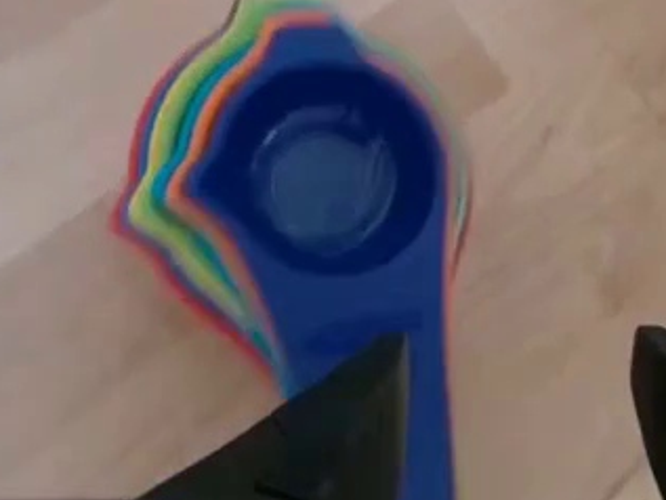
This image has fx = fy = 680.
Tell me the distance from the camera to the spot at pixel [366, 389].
Around 8.2 cm.

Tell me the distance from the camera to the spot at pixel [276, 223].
Around 15.7 cm.

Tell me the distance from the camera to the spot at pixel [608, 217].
Around 24.7 cm.

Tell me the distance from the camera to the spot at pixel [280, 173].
Around 15.9 cm.

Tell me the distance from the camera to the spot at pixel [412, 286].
Around 15.6 cm.

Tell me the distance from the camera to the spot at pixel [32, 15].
Around 21.8 cm.

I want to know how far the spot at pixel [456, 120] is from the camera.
Around 24.0 cm.

